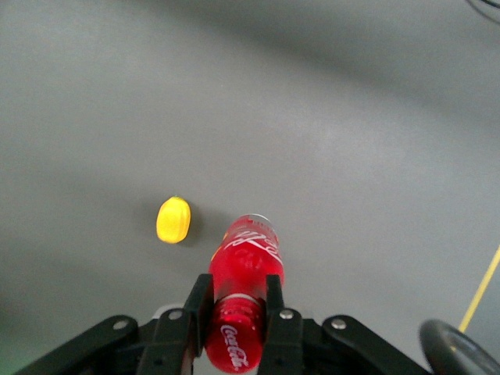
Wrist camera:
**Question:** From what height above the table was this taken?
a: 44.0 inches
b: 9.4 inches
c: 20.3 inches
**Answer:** c

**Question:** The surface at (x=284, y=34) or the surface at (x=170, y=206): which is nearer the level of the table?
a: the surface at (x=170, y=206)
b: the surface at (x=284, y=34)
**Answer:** b

